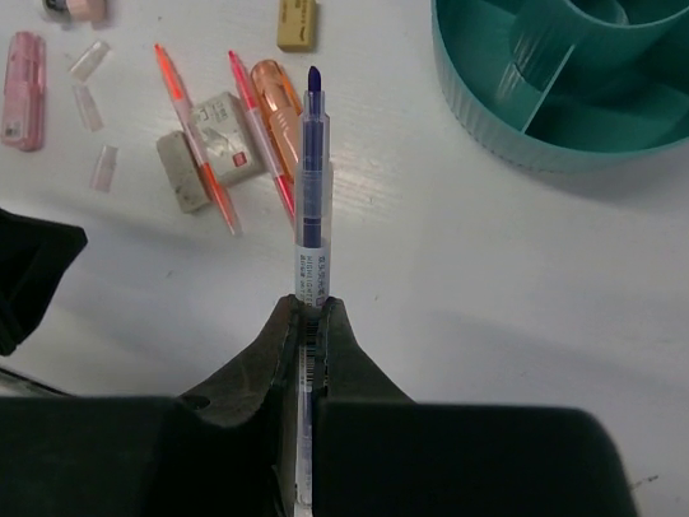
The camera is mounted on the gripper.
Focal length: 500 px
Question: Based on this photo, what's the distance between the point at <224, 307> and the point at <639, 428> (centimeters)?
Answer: approx. 26.7cm

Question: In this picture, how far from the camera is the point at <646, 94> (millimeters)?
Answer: approx. 262mm

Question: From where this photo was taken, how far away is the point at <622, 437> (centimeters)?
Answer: approx. 30.0cm

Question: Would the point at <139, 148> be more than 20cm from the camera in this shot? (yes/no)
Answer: yes

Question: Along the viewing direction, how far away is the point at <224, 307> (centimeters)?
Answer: approx. 34.0cm

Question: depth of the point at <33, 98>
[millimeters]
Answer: approx. 352mm

